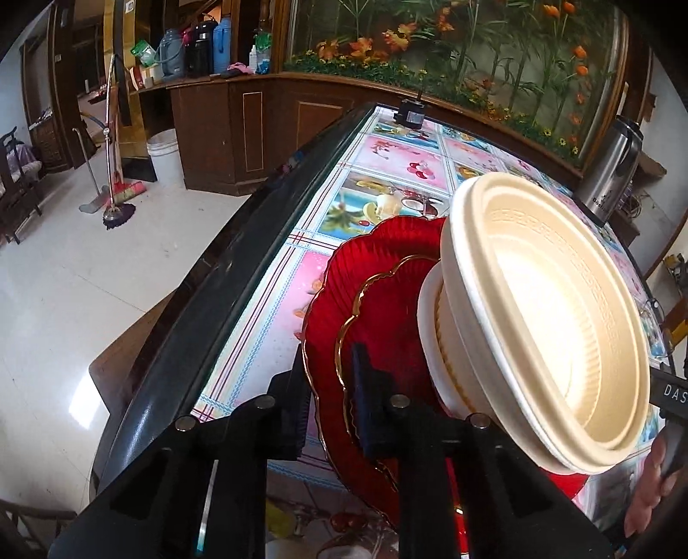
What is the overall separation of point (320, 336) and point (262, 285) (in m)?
0.071

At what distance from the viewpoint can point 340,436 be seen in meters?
0.090

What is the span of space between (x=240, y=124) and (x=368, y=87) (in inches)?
26.61

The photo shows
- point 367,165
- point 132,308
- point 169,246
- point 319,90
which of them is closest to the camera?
point 367,165

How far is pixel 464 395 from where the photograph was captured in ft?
0.244

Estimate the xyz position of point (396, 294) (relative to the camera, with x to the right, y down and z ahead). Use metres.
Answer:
(0.036, 0.007, 0.140)

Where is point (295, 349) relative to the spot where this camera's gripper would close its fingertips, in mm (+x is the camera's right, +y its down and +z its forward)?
(-20, 4, 16)

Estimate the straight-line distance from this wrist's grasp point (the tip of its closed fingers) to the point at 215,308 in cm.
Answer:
7.8

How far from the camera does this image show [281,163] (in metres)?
1.418

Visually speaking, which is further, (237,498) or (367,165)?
(367,165)

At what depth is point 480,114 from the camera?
0.960m

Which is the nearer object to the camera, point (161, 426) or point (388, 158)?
point (161, 426)

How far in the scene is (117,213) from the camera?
1.242 meters

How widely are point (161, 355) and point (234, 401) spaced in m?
0.054

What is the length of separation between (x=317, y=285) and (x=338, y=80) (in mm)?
1245

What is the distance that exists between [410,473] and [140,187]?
2096 millimetres

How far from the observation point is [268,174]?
4.803 ft

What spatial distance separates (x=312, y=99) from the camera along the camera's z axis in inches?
42.89

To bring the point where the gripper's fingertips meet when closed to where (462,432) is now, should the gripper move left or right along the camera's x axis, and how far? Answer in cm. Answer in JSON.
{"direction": "right", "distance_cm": 4.0}

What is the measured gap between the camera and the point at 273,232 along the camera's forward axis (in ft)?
0.680

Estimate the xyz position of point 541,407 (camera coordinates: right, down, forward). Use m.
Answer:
(0.052, 0.031, 0.044)

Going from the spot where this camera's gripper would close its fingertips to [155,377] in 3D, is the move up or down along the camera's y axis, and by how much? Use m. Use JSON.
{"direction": "down", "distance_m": 0.020}

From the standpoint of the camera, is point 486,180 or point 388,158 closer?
point 486,180

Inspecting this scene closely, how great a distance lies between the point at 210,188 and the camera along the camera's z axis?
1.447m

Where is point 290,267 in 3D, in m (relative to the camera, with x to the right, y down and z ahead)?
(-0.028, -0.010, 0.187)

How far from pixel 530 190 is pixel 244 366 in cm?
18.7

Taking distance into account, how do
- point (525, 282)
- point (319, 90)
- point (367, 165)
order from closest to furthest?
point (525, 282), point (367, 165), point (319, 90)
